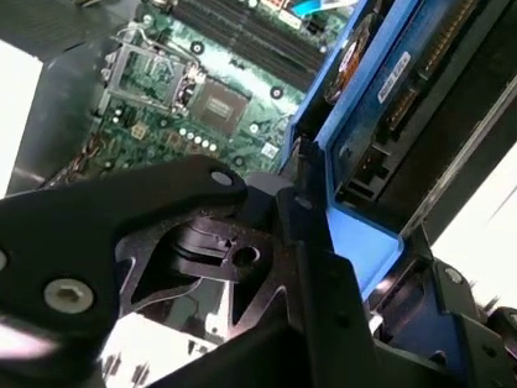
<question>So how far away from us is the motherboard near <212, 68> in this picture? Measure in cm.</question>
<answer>41.6 cm</answer>
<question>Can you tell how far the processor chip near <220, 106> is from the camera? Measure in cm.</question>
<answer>43.2 cm</answer>
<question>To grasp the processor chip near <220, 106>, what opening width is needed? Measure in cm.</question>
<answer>4.0 cm</answer>
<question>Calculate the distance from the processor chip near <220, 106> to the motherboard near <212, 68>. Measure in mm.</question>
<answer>33 mm</answer>
